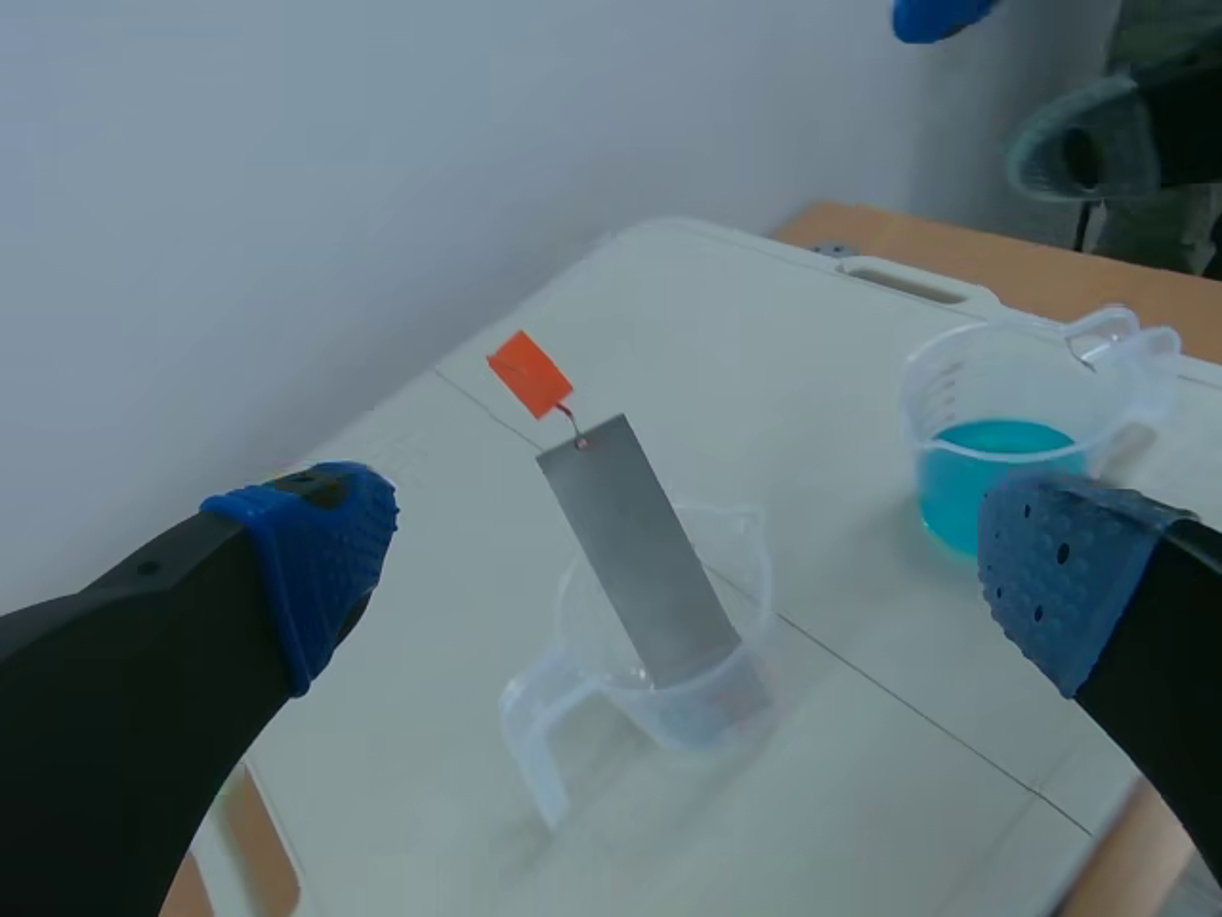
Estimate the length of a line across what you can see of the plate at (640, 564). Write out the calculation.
Actual span ≈ 4.4 cm
Edges: (596, 576), (682, 531)
Span in the image = √((682 − 596)² + (576 − 531)²) = 97 px
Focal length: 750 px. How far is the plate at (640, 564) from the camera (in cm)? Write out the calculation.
Distance = focal length × actual span ÷ span in the image = 750 × 4.4 ÷ 97 = 34.0 cm
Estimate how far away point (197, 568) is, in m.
0.08
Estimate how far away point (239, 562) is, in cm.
8.3
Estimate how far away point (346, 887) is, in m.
0.35
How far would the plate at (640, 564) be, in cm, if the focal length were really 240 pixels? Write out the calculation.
Distance = focal length × actual span ÷ span in the image = 240 × 4.4 ÷ 97 = 10.9 cm
